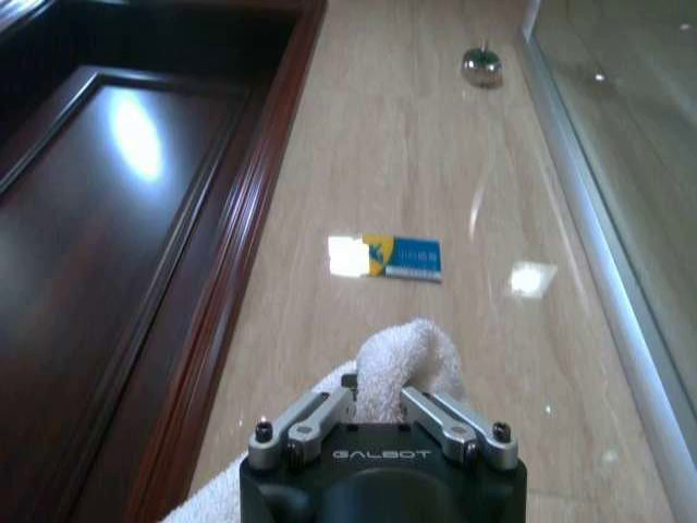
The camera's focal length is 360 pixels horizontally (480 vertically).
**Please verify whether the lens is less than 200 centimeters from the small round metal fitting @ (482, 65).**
yes

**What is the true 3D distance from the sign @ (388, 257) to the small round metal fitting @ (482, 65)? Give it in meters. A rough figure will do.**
0.49 meters

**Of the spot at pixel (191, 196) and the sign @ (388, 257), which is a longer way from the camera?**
the spot at pixel (191, 196)

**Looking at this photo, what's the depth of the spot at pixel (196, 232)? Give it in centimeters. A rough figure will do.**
66 centimeters

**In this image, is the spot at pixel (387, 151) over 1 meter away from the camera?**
no

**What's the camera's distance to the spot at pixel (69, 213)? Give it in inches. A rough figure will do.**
27 inches

